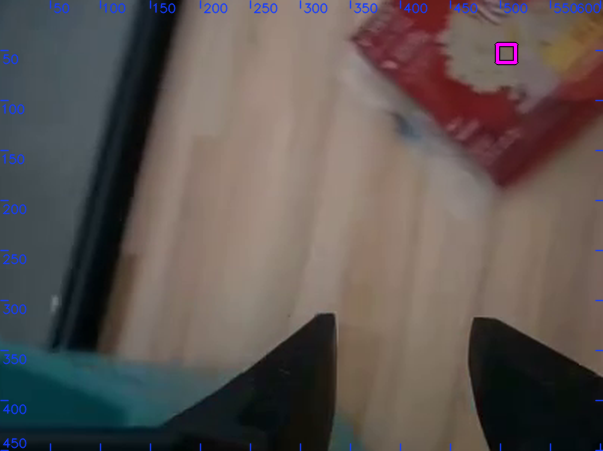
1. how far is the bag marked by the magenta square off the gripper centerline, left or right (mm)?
51 mm to the right
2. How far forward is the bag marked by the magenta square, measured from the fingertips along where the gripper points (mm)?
134 mm
